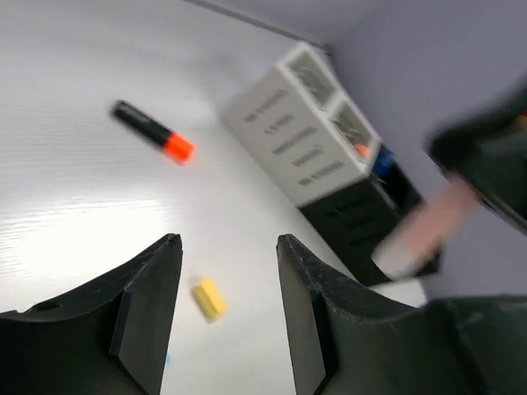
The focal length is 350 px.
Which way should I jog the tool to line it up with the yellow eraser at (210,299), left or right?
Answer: left
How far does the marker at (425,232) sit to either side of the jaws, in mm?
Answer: right by 96 millimeters
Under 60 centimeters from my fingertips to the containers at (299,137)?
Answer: yes
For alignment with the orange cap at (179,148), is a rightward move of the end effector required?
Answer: no
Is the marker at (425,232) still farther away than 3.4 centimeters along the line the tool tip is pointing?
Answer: no
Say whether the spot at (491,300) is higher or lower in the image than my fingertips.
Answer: lower
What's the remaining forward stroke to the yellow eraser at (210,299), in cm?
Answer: approx. 7.8 centimeters
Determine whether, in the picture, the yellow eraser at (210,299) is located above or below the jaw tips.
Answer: below
